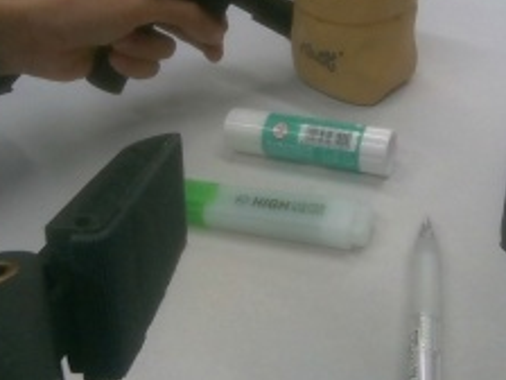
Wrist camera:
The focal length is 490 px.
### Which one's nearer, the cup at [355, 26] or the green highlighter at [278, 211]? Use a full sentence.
Of the cup at [355, 26] and the green highlighter at [278, 211], the shallower in depth is the green highlighter.

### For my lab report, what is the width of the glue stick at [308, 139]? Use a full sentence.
In reality, the glue stick at [308, 139] is 1.0 inches wide.

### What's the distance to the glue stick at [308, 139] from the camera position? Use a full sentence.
The glue stick at [308, 139] sits 10.5 inches from the camera.

